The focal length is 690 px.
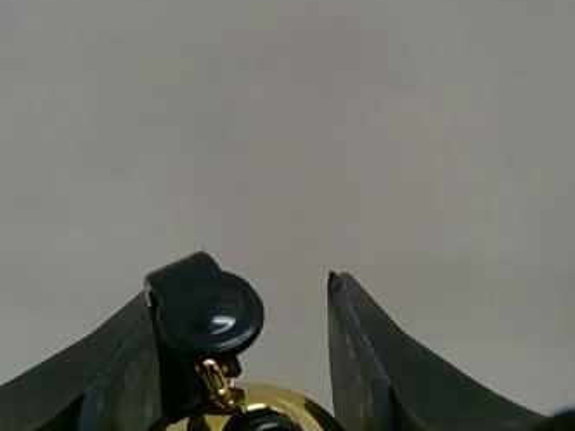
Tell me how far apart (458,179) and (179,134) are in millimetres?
161

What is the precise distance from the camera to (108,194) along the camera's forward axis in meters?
0.42

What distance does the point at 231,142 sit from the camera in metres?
0.39

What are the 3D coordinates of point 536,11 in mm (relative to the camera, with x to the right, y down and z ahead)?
(120, -99, 327)

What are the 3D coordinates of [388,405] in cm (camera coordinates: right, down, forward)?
(1.2, 2.2, 7.9)

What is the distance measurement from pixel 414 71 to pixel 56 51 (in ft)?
0.61

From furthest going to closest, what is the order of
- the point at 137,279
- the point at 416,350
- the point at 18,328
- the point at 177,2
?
the point at 18,328
the point at 137,279
the point at 177,2
the point at 416,350

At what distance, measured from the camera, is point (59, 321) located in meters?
0.50

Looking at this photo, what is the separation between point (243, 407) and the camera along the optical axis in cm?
10.1

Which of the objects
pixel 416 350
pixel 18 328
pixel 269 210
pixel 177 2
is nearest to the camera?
pixel 416 350

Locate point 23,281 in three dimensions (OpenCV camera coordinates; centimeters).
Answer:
(-18.3, 4.6, 47.3)

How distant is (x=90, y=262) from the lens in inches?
17.93

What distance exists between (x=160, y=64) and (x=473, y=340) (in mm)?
289

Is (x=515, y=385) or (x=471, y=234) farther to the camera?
(x=515, y=385)

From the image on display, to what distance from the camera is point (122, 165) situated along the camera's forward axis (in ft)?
1.31

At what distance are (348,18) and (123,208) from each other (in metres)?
0.18

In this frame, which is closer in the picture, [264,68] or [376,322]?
[376,322]

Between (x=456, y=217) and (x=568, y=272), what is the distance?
0.09m

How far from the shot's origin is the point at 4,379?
1.811ft

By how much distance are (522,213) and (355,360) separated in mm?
339

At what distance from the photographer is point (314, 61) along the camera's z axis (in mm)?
349

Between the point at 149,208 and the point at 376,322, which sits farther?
the point at 149,208

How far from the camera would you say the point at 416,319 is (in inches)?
18.63
